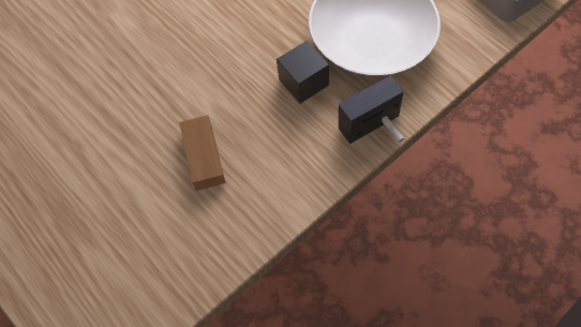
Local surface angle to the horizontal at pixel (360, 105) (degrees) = 0
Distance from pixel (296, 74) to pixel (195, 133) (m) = 0.153
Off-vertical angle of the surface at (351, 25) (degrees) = 89
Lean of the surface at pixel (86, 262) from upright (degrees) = 90
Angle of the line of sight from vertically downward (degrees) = 27
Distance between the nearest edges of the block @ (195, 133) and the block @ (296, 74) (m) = 0.115
